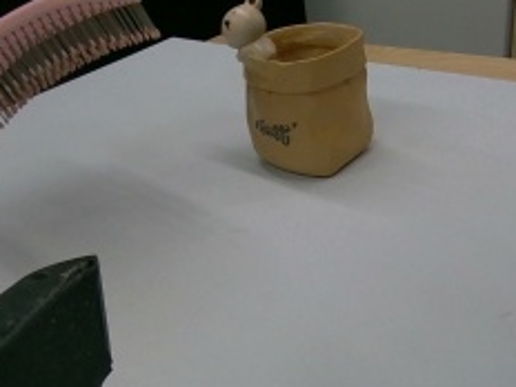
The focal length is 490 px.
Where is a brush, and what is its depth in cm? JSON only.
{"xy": [43, 50], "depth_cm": 25.3}
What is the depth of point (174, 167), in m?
0.363
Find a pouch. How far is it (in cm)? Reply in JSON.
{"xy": [310, 96], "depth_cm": 27.9}
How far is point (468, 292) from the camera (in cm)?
21.4
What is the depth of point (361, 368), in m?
0.193
